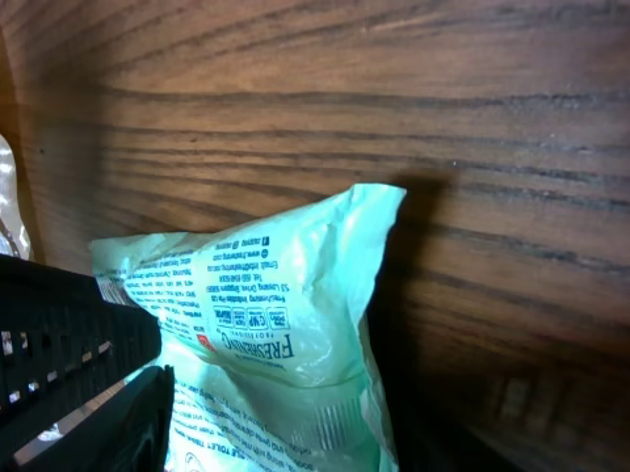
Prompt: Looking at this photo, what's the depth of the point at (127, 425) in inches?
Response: 2.7 inches

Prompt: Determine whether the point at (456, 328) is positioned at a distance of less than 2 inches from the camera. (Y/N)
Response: N

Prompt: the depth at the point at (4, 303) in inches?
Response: 4.1 inches

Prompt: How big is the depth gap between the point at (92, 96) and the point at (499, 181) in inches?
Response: 2.7 inches

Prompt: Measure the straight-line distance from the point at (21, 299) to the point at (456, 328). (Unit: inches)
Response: 4.3 inches

